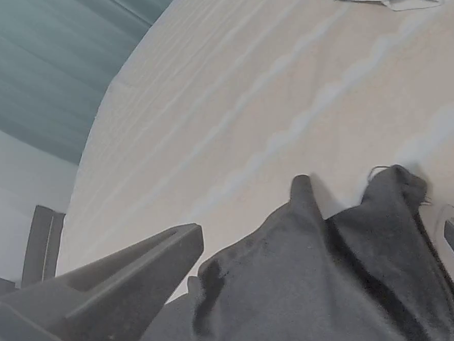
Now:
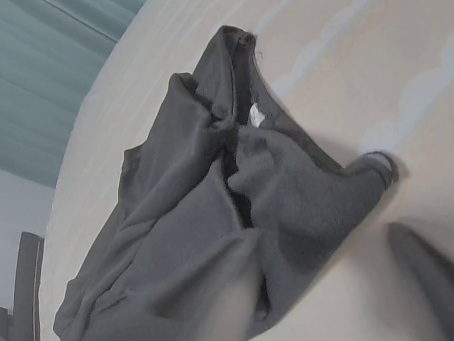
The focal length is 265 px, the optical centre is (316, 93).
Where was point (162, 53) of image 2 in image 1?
[223, 82]
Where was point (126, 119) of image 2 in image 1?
[173, 159]
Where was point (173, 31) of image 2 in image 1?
[238, 54]
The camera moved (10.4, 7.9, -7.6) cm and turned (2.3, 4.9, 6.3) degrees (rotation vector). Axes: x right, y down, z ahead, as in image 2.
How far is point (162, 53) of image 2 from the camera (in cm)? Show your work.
Match in image 1: (223, 82)
Lens distortion: too large to triangulate
Estimated depth ≈ 38.9 cm
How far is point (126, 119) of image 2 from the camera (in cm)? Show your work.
Match in image 1: (173, 159)
Lens distortion: too large to triangulate
Estimated depth ≈ 37.4 cm
